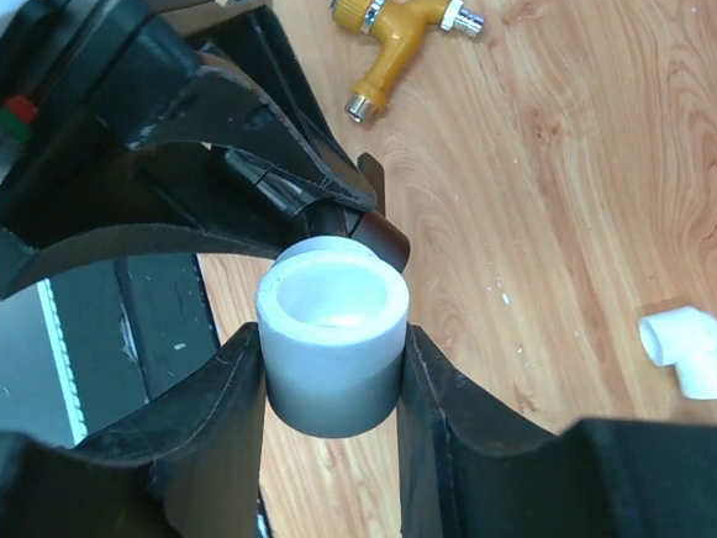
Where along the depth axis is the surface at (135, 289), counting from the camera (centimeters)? 39.6
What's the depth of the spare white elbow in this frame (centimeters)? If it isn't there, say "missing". 34.3
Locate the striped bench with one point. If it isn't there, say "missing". missing
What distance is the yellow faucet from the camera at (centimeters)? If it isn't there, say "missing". 37.0
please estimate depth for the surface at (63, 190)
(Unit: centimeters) 12.7
